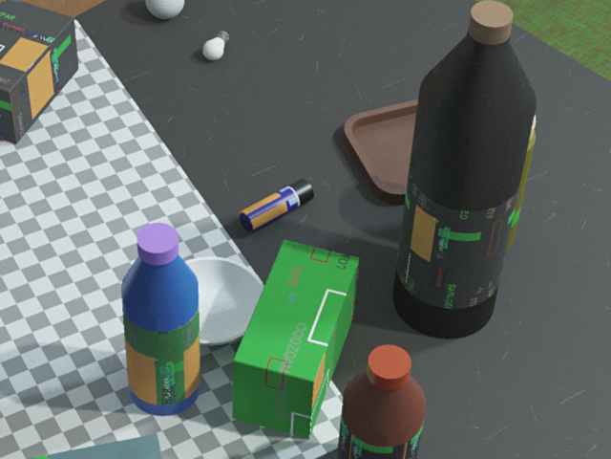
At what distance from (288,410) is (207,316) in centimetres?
13.5

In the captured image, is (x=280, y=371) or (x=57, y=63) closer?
(x=280, y=371)

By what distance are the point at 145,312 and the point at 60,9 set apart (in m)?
0.921

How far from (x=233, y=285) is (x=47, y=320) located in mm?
159

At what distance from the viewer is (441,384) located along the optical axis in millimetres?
1199

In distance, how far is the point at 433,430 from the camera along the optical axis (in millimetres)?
1168

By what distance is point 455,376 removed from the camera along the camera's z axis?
47.48 inches

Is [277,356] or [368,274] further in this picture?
[368,274]

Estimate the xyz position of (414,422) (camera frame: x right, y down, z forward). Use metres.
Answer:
(0.078, 0.137, 1.043)

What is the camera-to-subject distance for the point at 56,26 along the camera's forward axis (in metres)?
1.385

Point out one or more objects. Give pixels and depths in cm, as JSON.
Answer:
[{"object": "bottle", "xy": [382, 409], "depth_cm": 103.1}]

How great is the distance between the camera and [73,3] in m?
1.913

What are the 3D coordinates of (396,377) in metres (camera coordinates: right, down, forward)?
(0.063, 0.102, 1.015)

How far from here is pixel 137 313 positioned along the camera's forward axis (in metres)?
1.076

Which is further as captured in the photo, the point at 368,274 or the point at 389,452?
the point at 368,274

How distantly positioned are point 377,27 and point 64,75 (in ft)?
1.076

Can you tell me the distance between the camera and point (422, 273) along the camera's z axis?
3.892 ft

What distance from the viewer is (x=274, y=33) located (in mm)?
1498
